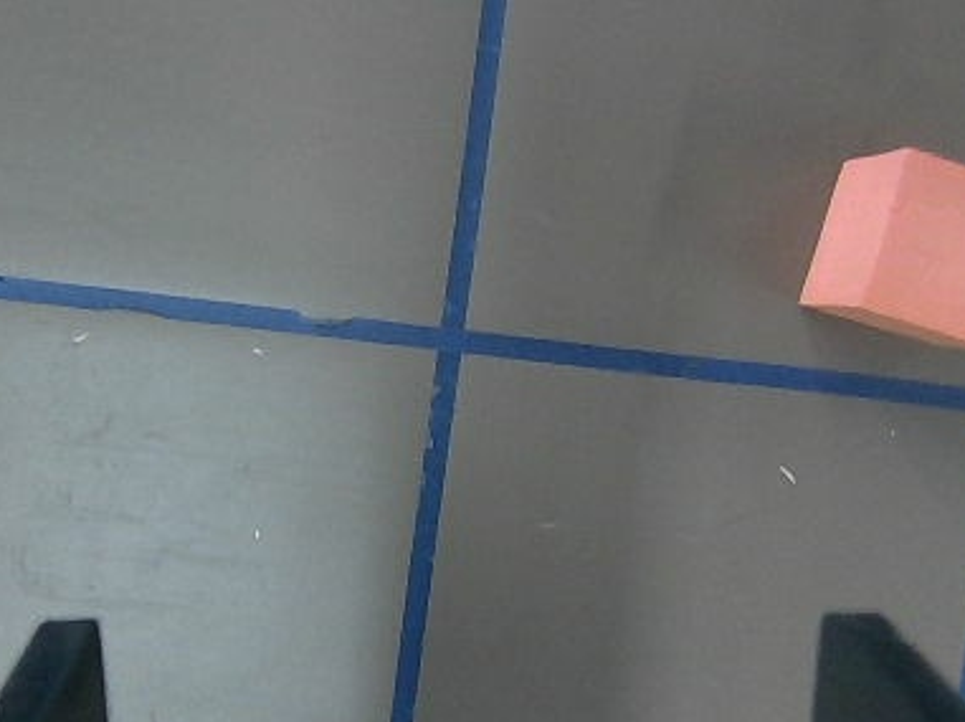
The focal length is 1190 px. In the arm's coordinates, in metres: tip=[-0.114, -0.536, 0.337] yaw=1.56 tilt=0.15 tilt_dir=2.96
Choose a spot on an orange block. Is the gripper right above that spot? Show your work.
Orange block: at (928, 249)
Going straight down, the gripper lands at: (399, 407)
Error right in the picture ≈ 0.191 m
Error up in the picture ≈ 0.060 m
Picture right, in the arm's axes = (cos(yaw), sin(yaw)) = (cos(1.56), sin(1.56)) = (0.011, 1.000)
Picture up, in the arm's axes = (-sin(yaw), cos(yaw)) = (-1.000, 0.011)
Move = error right · picture right + error up · picture up = 0.191 · (0.011, 1.000) + 0.060 · (-1.000, 0.011) = (-0.058, 0.192) m
Goal = tip + move = (-0.114, -0.536) + (-0.058, 0.192) = (-0.172, -0.344) m
Distance to move = √((-0.058)² + 0.192²) = 0.201 m
Lined up (within 0.02 m)? 0.201 ≥ 0.02, so no
